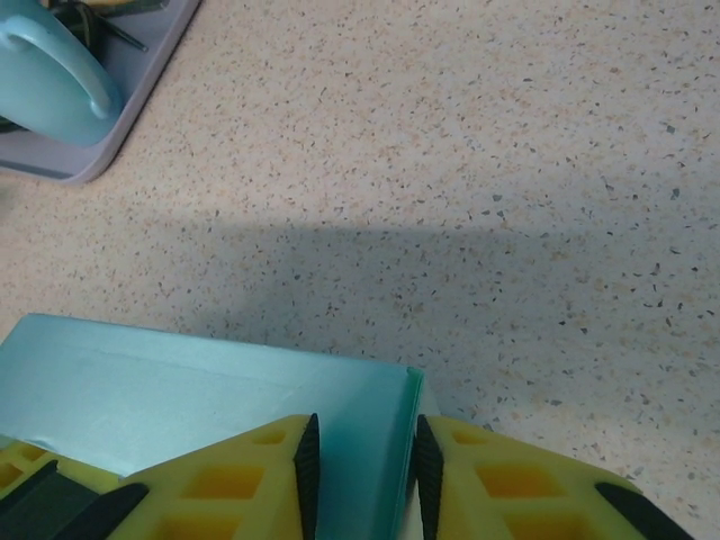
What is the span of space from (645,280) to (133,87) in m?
0.388

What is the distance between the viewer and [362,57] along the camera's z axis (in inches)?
10.95

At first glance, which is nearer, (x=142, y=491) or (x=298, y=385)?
(x=142, y=491)

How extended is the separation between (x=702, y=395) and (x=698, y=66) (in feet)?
0.478

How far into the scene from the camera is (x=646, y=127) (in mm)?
195

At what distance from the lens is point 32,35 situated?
257 mm

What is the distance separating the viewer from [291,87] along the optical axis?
29.4 cm

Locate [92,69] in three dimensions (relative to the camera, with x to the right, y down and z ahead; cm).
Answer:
(-18.7, -14.3, 30.3)

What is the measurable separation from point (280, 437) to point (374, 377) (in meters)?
0.031

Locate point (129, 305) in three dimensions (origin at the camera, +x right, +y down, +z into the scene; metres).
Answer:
(-0.148, 0.020, 0.279)

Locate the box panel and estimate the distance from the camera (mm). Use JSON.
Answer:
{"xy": [169, 383], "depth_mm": 122}

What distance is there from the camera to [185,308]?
26.1 cm

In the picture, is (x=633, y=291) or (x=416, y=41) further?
(x=416, y=41)

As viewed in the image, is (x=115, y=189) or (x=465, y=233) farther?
(x=115, y=189)

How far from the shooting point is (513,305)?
0.625 feet

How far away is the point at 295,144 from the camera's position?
0.273m

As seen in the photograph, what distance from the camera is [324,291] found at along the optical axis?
0.229 m

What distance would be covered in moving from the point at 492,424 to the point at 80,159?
365mm
